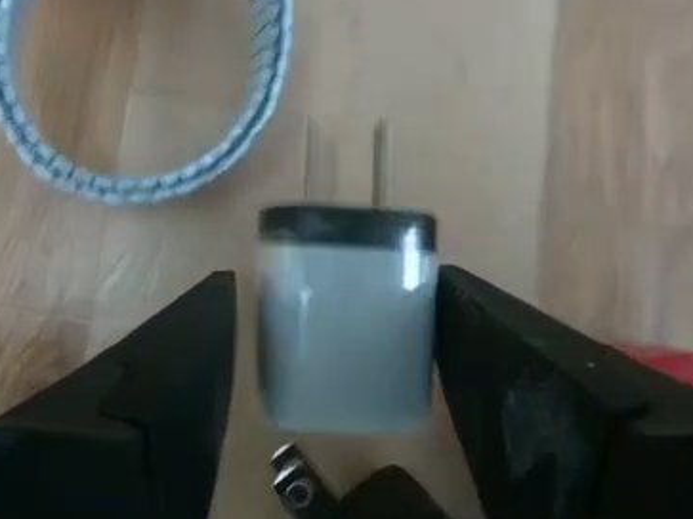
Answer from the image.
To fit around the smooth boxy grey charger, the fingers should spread 28 mm.
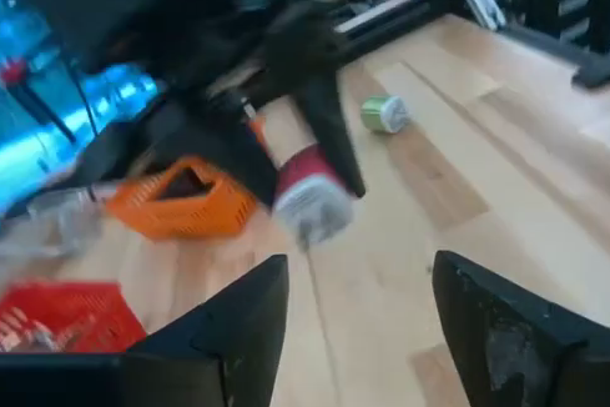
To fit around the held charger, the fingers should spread 29 mm.
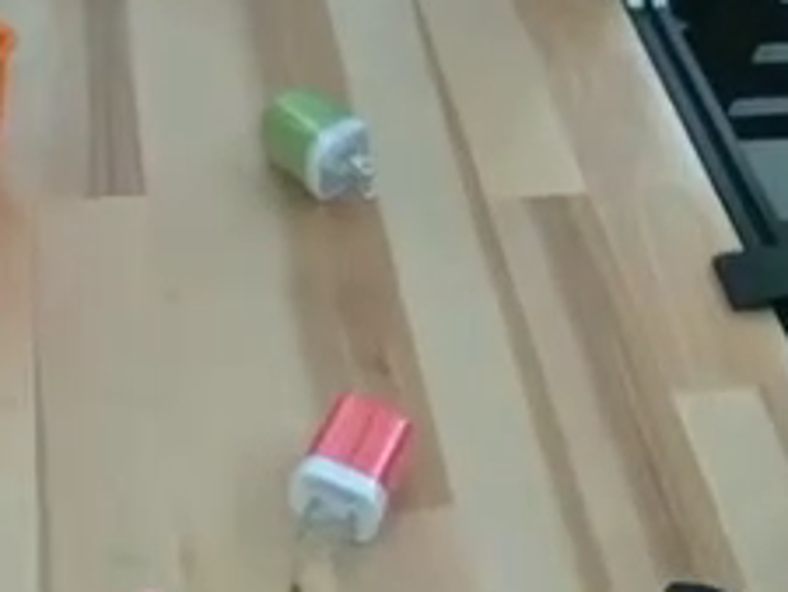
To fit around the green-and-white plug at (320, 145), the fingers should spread 42 mm.
